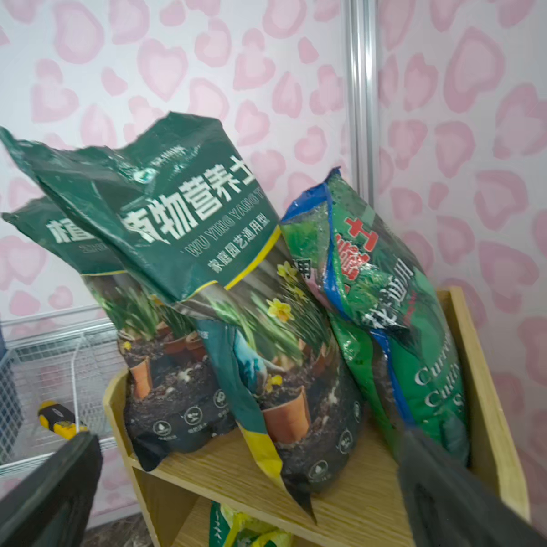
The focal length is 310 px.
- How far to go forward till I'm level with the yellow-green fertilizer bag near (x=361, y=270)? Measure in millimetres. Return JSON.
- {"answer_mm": 149}
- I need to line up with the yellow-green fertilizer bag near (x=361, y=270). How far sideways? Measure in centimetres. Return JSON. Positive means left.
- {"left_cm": -8.8}
